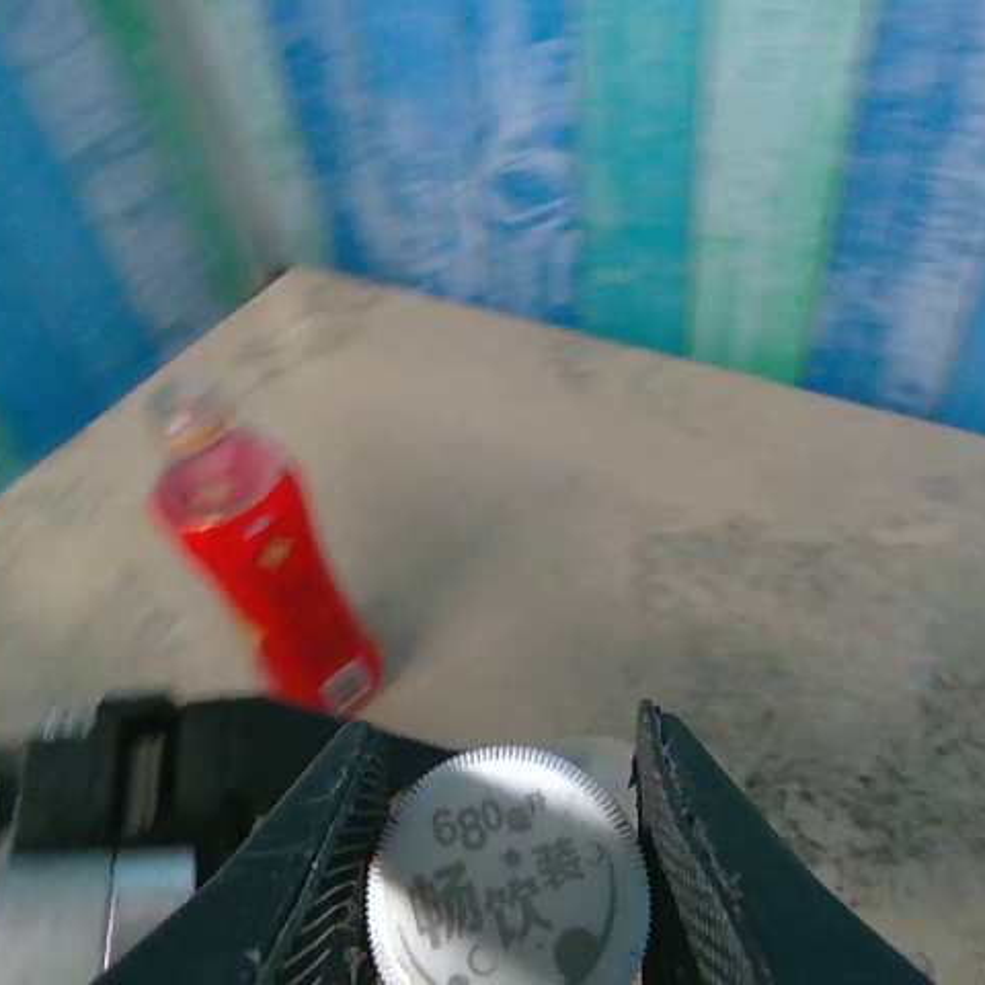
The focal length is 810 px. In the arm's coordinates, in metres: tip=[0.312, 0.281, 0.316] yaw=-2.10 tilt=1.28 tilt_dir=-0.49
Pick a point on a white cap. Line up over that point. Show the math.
White cap: at (503, 887)
Where the gripper would land: (511, 761)
Offset right in the picture ~ 0.000 m
Offset up in the picture ~ -0.016 m
Picture right, in the arm's axes = (cos(yaw), sin(yaw)) = (cos(-2.10), sin(-2.10)) = (-0.505, -0.863)
Picture up, in the arm's axes = (-sin(yaw), cos(yaw)) = (0.863, -0.505)
Move = offset right * picture right + offset up * picture up = 0.000 * (-0.505, -0.863) + (-0.016) * (0.863, -0.505) = (-0.014, 0.008) m
Target = tip + move = (0.312, 0.281) + (-0.014, 0.008) = (0.298, 0.289) m
Length of the move = sqrt((-0.014)**2 + 0.008**2) = 0.016 m
Lined up before moving (within 0.02 m)? 0.016 < 0.02, so yes
